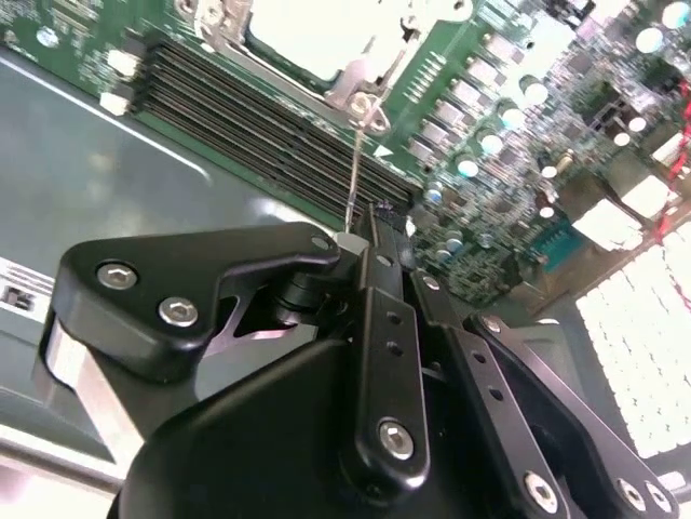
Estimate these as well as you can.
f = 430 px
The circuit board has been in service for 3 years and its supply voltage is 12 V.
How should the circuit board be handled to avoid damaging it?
Hold it by its edges
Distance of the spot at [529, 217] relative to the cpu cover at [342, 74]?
0.117 m
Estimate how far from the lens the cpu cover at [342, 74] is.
0.176 m
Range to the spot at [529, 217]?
0.216 m
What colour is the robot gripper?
The gripper is mostly black.
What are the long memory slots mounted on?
The circuit board
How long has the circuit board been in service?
3 years
